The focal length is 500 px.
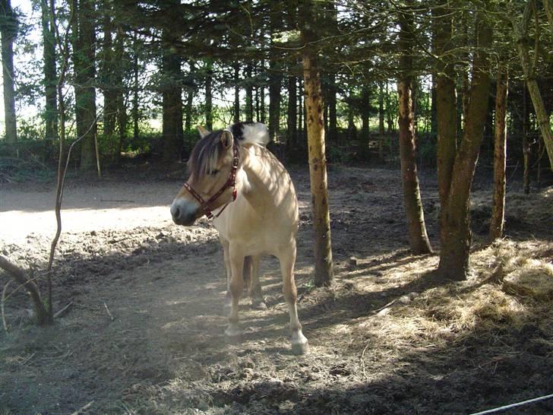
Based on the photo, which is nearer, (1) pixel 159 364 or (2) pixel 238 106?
(1) pixel 159 364

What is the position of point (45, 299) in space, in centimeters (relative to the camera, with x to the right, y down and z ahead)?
(-268, 107, 583)

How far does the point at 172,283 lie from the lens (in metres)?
6.61

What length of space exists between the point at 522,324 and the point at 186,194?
11.0 ft

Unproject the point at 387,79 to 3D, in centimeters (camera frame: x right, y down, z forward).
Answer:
(132, -153, 600)

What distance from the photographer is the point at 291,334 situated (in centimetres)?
475

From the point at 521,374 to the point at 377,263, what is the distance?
3.46m

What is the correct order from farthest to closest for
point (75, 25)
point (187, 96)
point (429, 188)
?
point (187, 96) > point (429, 188) > point (75, 25)

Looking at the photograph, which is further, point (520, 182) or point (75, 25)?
point (520, 182)

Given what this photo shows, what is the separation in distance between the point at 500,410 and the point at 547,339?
2.12 metres

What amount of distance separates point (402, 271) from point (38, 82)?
14.5 meters

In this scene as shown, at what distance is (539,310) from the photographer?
5.02 metres

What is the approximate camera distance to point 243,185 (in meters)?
4.34

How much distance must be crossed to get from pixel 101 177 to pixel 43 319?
39.9 feet

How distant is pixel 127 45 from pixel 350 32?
2165mm

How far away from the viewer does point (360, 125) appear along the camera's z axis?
2533cm

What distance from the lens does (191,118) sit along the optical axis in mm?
19625

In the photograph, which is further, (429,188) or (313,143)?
(429,188)

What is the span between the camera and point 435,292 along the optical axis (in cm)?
571

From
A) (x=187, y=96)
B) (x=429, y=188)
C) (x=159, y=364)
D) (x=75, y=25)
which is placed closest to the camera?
(x=159, y=364)

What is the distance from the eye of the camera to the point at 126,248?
8.00m

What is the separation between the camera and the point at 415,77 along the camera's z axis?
6.10m

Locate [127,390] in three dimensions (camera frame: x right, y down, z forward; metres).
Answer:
(-1.11, 1.37, 3.77)
